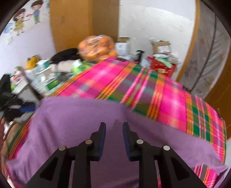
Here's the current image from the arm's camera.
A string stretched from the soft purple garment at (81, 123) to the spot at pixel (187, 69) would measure 1329mm.
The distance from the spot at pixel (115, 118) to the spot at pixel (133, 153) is 109mm.
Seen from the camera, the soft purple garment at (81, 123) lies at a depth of 159mm.
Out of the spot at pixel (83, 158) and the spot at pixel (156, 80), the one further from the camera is the spot at pixel (156, 80).
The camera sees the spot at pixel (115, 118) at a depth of 172mm.
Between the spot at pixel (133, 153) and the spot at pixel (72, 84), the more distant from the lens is the spot at pixel (72, 84).
